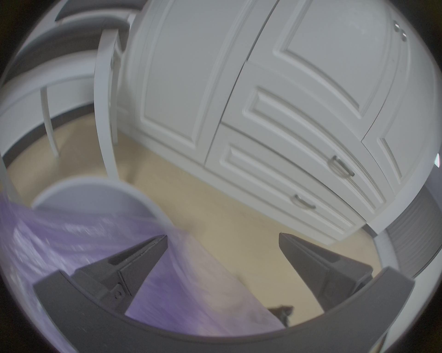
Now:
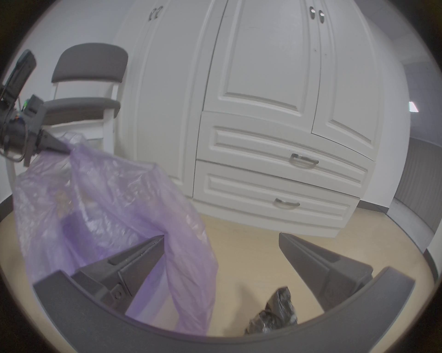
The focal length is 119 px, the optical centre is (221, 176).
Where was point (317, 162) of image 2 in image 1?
[352, 174]
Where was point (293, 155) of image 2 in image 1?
[334, 157]
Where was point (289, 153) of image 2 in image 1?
[332, 154]
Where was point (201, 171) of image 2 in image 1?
[222, 138]
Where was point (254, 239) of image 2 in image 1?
[257, 227]
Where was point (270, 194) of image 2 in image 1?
[292, 188]
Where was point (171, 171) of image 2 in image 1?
[185, 129]
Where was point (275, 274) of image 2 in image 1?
[269, 270]
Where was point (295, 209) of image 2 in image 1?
[309, 211]
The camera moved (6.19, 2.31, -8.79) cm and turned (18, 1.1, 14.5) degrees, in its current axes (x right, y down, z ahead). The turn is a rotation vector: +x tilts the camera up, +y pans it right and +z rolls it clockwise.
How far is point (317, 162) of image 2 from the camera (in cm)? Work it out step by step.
In image 1: (352, 174)
Lens distortion: too large to triangulate
Depth ≈ 35.5 cm
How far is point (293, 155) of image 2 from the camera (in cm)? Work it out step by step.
In image 1: (334, 157)
Lens distortion: too large to triangulate
Depth ≈ 37.2 cm
